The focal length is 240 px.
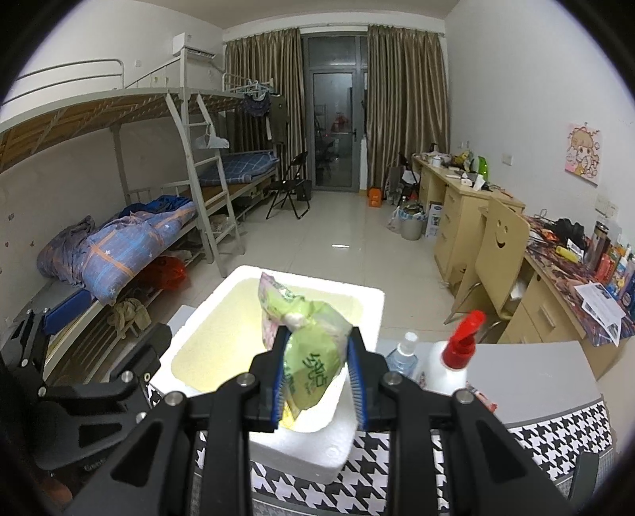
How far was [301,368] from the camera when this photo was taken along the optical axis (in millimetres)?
91

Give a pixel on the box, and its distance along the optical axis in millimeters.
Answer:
(278, 449), 120 millimeters

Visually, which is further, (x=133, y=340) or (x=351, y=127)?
(x=351, y=127)

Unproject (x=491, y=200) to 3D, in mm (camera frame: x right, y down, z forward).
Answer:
(821, -334, 907)

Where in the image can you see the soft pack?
(306,341)

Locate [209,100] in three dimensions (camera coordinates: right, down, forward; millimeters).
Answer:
(-1094, -1718, 1836)

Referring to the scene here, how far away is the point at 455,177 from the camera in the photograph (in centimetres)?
165.9

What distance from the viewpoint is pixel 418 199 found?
102.61 inches

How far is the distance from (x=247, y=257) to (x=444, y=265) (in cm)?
166.3

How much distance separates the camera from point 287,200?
3303mm

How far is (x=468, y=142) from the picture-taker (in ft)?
7.05

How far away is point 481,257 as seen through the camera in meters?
1.04

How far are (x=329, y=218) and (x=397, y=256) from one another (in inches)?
40.27

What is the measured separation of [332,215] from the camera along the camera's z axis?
289.2 cm

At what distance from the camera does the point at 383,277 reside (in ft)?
6.02

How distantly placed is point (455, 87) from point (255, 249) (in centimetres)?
329.1

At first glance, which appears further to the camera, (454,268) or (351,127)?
(351,127)

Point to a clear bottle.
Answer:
(403, 355)

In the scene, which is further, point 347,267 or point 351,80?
point 351,80

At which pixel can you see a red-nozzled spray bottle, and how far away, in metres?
[453,365], 0.176 metres

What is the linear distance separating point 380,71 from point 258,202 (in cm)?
262.2
